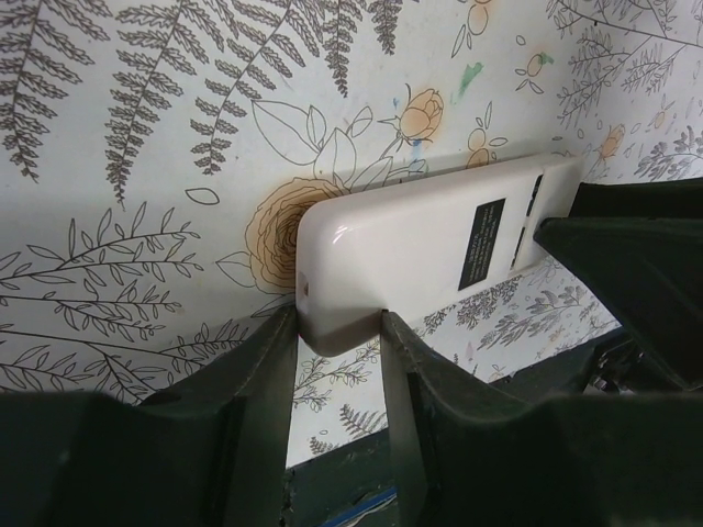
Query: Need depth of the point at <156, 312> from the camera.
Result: 0.122 meters
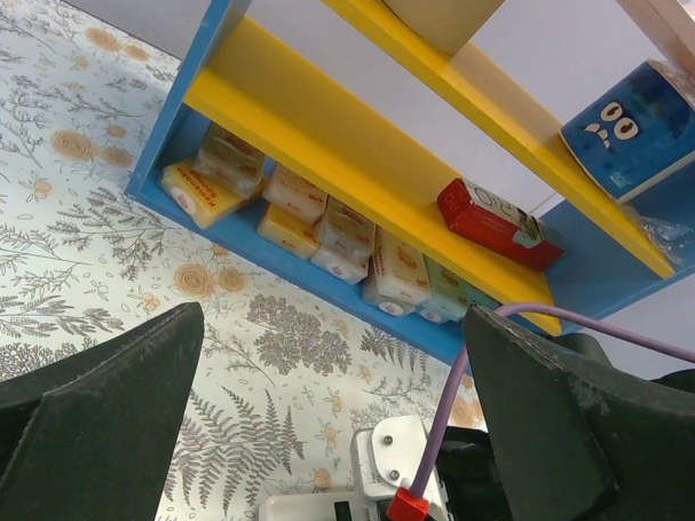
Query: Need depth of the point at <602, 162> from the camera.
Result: 0.460 meters
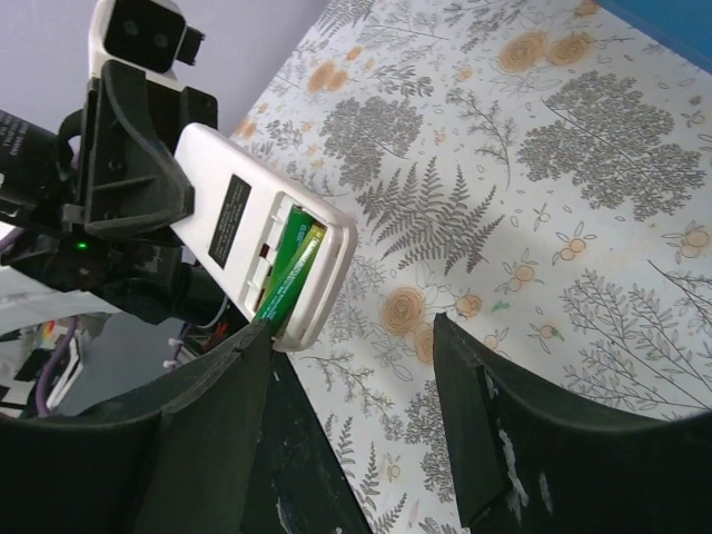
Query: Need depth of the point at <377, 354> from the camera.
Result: 0.346 meters
